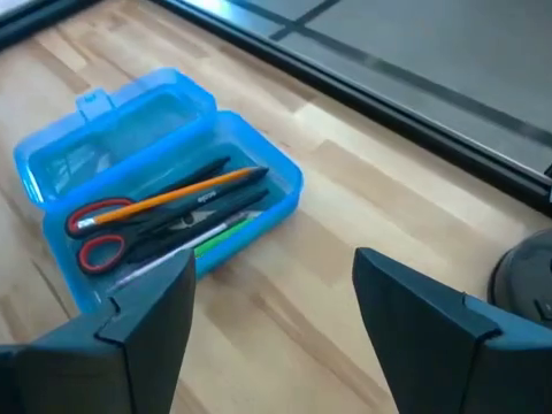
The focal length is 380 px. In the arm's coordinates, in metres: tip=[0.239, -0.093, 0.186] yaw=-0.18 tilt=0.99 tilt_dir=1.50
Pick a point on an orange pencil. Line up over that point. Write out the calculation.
Orange pencil: at (188, 192)
Going straight down, the gripper lands at: (305, 391)
Gap right in the image ~ -0.096 m
Gap up in the image ~ 0.172 m
Image right, in the arm's axes = (cos(yaw), sin(yaw)) = (cos(-0.18), sin(-0.18)) = (0.984, -0.179)
Image up, in the arm's axes = (-sin(yaw), cos(yaw)) = (0.179, 0.984)
Move = gap right * image right + gap up * image up = -0.096 * (0.984, -0.179) + 0.172 * (0.179, 0.984) = (-0.064, 0.186) m
New position = tip + move = (0.239, -0.093) + (-0.064, 0.186) = (0.175, 0.093) m
Length of the move = sqrt((-0.064)**2 + 0.186**2) = 0.197 m
Already lined up (within 0.02 m)? 0.197 >= 0.02, so no
